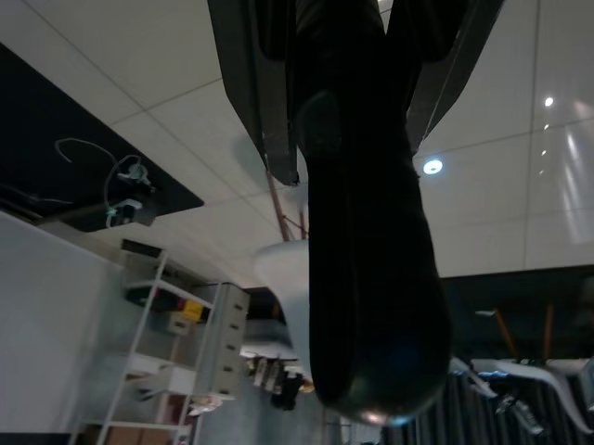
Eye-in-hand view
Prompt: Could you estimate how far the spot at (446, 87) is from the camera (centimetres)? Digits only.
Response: 6.8

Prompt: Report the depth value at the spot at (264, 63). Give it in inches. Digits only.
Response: 2.4

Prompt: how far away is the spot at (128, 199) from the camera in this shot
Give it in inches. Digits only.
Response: 45.6

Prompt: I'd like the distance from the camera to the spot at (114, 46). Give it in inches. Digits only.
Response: 33.4

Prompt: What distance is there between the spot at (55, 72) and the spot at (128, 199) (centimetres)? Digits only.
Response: 39.1

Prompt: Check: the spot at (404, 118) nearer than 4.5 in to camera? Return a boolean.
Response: True

